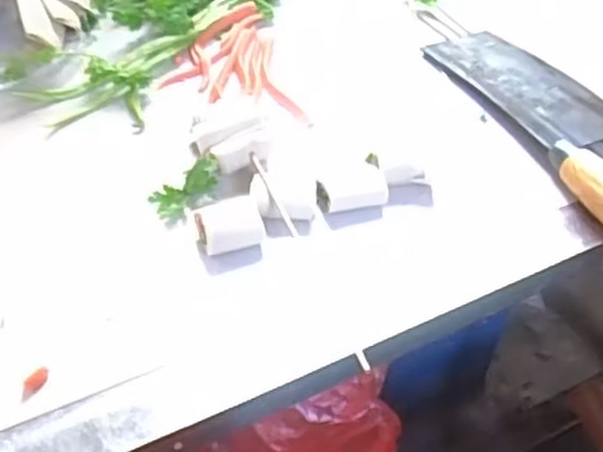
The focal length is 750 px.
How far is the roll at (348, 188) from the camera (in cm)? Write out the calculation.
Endpoints: (316, 185), (388, 185)
Actual size ≈ 4.6 cm
Size in the image = 388 - 316 = 72 px
Depth = focal length * actual size / size in the image = 750 * 4.6 / 72 = 47.9 cm
